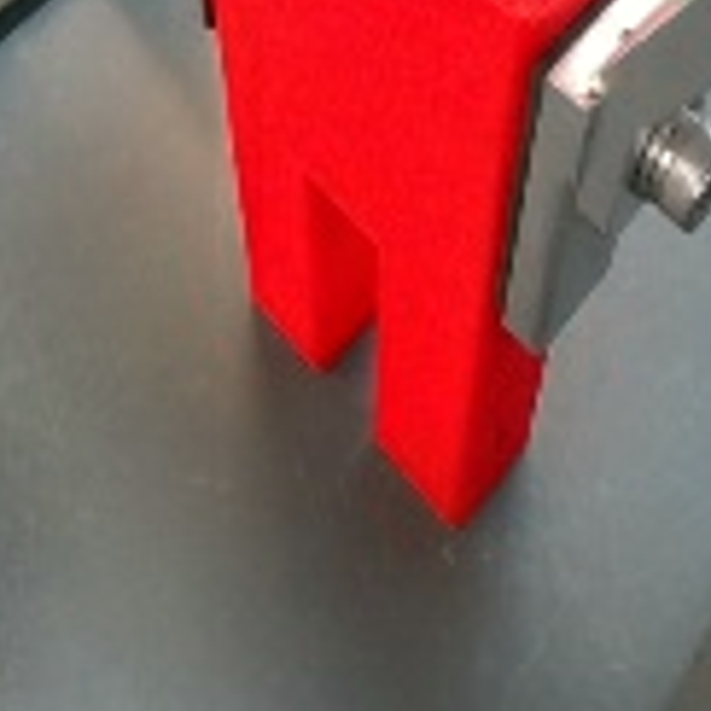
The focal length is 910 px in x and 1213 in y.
How far away does the spot at pixel (708,603) sit from the point where this was shot in cm? -> roughly 17.6 cm
I'm wondering how far the spot at pixel (690,422) is from the spot at pixel (702,579). Report lengths in cm. -> roughly 2.6 cm
I'm wondering how far the spot at pixel (515,154) is from the spot at pixel (708,603). Report lengths in cm. -> roughly 9.4 cm
the depth at the spot at pixel (78,702) in cm? -> roughly 17.0 cm
Which is the closer of the two, the spot at pixel (305,195) or the spot at pixel (515,154)? -> the spot at pixel (515,154)
Estimate the camera's range to the spot at pixel (690,422). Report lengths in cm. -> roughly 19.1 cm
Estimate how far from the lens the spot at pixel (702,579) is. Report lengths in cm. -> roughly 17.8 cm
